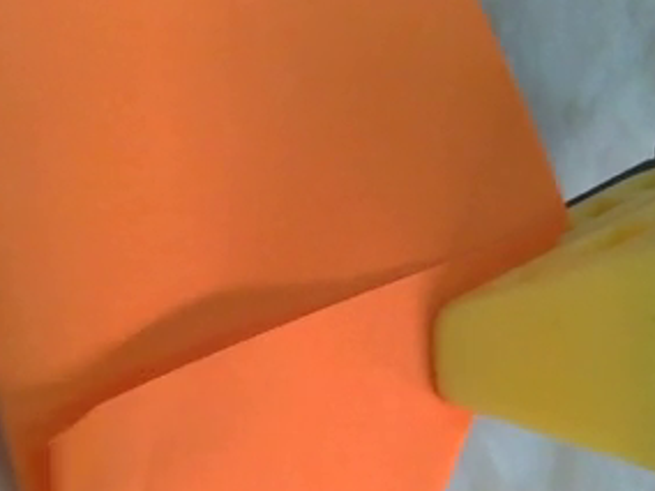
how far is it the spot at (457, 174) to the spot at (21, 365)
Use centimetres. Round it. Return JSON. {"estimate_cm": 8}
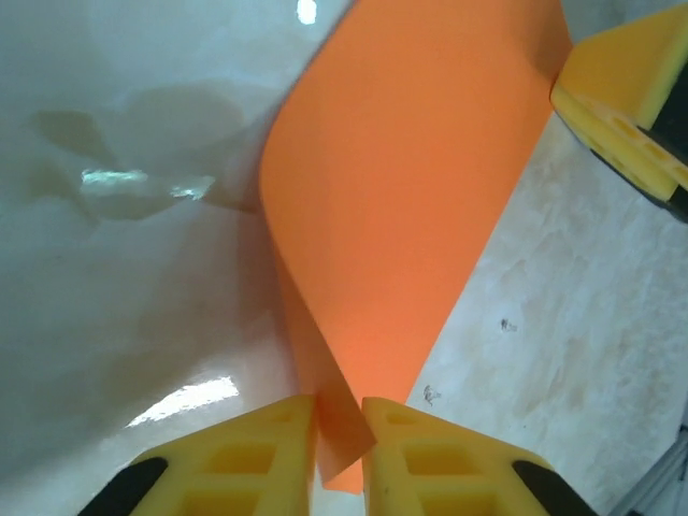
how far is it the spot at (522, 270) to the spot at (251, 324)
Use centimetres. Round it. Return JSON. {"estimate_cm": 13}
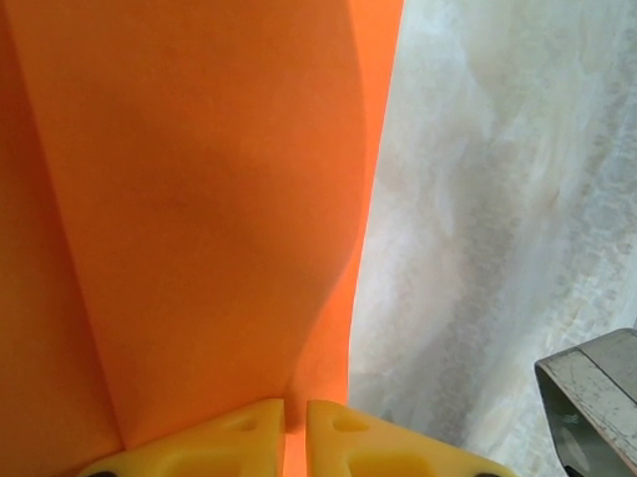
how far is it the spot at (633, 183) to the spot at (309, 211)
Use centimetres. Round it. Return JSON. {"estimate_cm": 29}
